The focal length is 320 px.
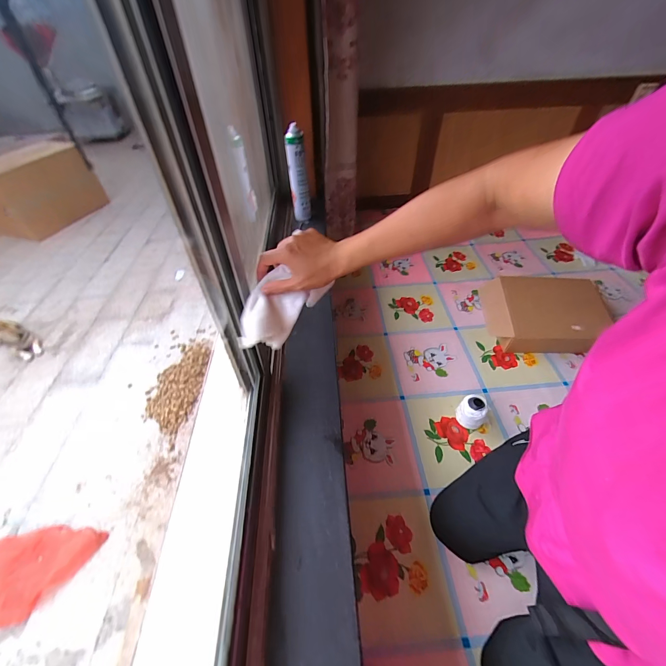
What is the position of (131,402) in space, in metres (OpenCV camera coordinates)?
(-1.047, 0.360, 1.651)

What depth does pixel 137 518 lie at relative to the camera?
52.27 inches

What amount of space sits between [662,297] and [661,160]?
0.254ft

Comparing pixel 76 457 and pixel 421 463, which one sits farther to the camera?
pixel 76 457

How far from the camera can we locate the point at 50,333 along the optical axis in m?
1.786

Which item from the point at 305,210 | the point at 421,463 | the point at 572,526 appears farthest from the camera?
the point at 305,210

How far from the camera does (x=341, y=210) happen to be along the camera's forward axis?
4.998ft

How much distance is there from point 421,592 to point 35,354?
2.073m

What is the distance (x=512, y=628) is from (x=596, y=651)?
30.3 cm

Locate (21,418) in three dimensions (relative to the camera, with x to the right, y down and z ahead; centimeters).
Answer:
(-150.0, 41.0, 153.0)

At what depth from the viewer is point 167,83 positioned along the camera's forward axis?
278 millimetres

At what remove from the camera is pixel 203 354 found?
73.51 inches

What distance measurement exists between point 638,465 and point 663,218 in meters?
0.146

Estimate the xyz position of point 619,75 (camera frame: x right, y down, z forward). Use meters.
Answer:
(1.385, -1.243, 1.534)

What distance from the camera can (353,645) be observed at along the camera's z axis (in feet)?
1.384

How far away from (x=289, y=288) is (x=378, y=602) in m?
0.674

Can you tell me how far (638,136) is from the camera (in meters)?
0.205

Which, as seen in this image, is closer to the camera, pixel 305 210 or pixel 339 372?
pixel 339 372

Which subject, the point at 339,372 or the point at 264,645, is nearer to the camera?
the point at 264,645

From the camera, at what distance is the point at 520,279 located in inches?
44.41

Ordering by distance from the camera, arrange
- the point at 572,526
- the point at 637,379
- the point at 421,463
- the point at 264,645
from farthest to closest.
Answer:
the point at 421,463
the point at 264,645
the point at 572,526
the point at 637,379

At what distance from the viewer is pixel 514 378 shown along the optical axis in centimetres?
102.8

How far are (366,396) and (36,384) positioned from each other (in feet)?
5.625
